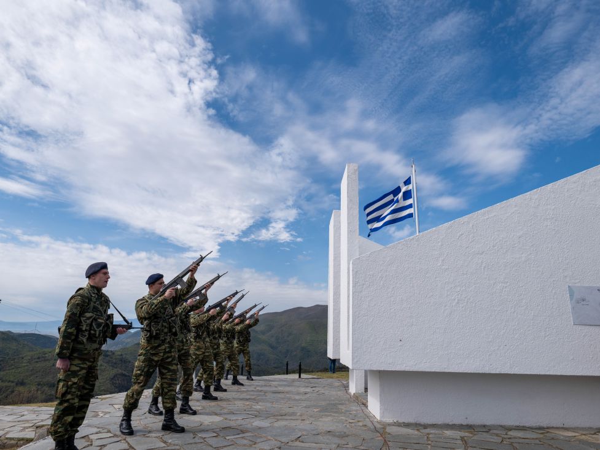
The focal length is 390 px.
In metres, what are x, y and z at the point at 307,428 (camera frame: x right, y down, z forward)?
(0.12, 3.18, 6.10)

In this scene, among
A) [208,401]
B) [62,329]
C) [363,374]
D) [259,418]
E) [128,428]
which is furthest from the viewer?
[363,374]

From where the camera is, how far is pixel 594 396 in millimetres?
6787

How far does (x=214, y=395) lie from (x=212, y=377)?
86cm

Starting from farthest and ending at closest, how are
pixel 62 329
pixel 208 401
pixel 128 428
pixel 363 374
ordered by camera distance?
1. pixel 363 374
2. pixel 208 401
3. pixel 128 428
4. pixel 62 329

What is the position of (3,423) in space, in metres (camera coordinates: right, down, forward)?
(-5.17, 3.46, 6.79)

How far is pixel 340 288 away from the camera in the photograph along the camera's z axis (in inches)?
420

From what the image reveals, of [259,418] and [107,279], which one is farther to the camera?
[259,418]

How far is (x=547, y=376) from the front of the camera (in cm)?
684

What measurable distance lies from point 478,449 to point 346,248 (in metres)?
4.86

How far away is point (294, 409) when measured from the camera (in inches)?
311

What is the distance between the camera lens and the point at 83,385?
14.9 ft

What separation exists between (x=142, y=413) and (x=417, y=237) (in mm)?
5821

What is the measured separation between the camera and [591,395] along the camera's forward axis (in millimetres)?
6791

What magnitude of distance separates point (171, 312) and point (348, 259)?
4143mm

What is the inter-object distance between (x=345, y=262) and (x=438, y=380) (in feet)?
10.4

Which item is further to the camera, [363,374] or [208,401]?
[363,374]

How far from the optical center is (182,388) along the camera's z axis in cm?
692

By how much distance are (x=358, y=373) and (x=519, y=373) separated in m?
4.71

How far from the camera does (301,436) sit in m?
5.57

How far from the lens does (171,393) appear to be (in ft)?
18.8

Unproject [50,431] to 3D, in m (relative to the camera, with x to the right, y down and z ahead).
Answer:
(-2.76, 2.29, 4.32)
